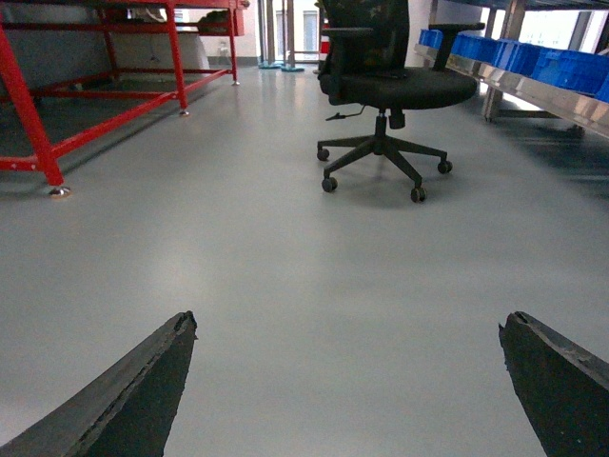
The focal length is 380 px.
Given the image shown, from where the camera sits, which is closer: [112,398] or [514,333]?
[112,398]

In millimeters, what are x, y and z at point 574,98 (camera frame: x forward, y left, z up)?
(1503, -1039, 549)

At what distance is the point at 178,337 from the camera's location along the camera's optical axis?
9.2 cm

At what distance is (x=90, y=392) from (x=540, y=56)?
2.215m

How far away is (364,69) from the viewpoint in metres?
1.629

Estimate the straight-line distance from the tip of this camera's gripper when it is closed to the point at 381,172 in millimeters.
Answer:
1730

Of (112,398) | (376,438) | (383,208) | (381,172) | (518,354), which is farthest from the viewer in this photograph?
(381,172)

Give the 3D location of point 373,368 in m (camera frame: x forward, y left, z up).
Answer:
(0.804, -0.129, -0.281)

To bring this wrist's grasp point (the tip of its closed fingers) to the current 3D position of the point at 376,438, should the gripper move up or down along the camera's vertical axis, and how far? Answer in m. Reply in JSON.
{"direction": "down", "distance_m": 0.338}

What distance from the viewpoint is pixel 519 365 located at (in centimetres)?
9.1

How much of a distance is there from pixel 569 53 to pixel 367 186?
3.262 feet

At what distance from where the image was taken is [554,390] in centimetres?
8.0

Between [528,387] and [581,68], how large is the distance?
6.368 ft

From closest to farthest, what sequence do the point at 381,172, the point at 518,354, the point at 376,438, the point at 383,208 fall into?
1. the point at 518,354
2. the point at 376,438
3. the point at 383,208
4. the point at 381,172

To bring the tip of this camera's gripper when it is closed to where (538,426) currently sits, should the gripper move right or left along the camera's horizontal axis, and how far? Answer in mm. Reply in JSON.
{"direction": "right", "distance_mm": 42}

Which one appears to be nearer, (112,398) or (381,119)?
(112,398)

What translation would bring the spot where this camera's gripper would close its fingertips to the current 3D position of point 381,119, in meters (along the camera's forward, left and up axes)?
(1.540, -0.288, 0.529)

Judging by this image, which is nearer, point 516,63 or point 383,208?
point 383,208

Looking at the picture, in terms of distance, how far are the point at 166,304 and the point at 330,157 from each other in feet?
3.910

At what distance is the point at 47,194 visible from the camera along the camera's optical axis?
1.507 metres

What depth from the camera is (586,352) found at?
7.8cm

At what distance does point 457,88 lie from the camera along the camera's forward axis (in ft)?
4.591

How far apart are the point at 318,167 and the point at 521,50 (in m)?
1.219

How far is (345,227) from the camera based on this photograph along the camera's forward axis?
1324mm

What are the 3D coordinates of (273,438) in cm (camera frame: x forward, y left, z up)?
(67.4, 6.9, -36.0)

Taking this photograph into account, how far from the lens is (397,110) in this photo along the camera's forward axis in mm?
1535

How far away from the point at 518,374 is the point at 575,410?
1.7 centimetres
